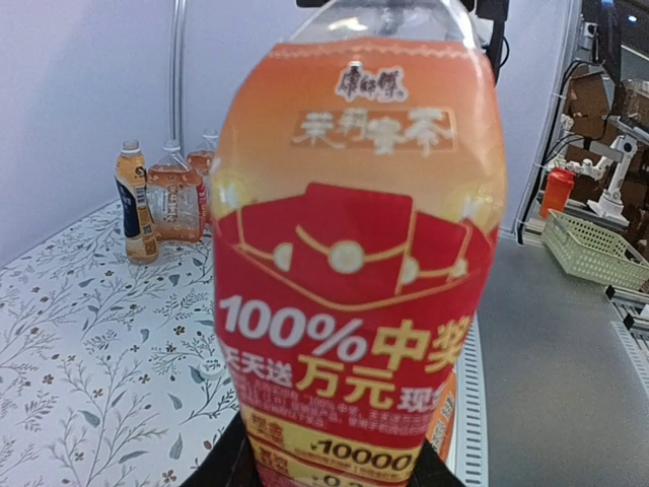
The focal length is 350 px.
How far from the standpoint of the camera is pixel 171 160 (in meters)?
0.588

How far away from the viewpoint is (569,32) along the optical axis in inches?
22.43

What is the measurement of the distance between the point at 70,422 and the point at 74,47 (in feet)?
2.350

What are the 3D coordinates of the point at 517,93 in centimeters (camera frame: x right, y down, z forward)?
(47.3, -35.0, 69.1)

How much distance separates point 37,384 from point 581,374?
30.36 inches

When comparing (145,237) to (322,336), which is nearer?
(322,336)

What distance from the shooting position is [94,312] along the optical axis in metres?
0.434

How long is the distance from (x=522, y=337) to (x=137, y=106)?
1.021 m

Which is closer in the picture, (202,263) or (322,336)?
(322,336)

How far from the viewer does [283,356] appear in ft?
0.178

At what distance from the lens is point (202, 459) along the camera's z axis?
0.930 feet

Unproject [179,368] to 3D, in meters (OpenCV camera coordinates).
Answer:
(-0.173, 0.159, 0.380)

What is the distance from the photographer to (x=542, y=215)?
0.977 m

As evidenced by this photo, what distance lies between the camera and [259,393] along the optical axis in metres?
0.059

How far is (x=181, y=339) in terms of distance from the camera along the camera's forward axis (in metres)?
0.423

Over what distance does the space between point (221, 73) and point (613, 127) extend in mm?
1081

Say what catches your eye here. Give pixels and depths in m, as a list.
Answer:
- white cap [130, 147]: 0.465 m
- small white disc [210, 370]: 0.385 m
- dark-labelled bottle [135, 203]: 0.492 m
